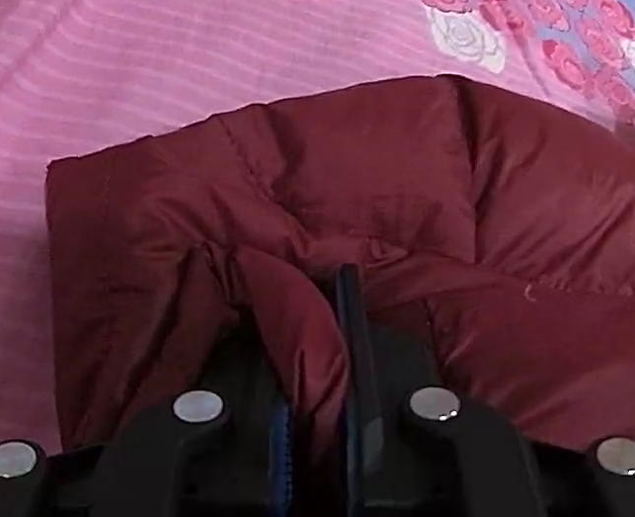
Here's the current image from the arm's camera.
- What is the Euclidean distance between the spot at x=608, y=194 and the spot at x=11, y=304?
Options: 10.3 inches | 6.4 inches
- 6.4 inches
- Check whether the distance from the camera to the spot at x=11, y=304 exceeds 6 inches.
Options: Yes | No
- No
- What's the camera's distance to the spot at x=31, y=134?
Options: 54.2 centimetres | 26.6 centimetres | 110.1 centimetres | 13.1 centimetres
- 13.1 centimetres
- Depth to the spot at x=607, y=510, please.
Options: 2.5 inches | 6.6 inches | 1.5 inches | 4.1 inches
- 2.5 inches
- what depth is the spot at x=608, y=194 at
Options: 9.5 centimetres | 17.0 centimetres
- 17.0 centimetres
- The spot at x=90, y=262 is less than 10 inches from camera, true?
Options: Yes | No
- Yes
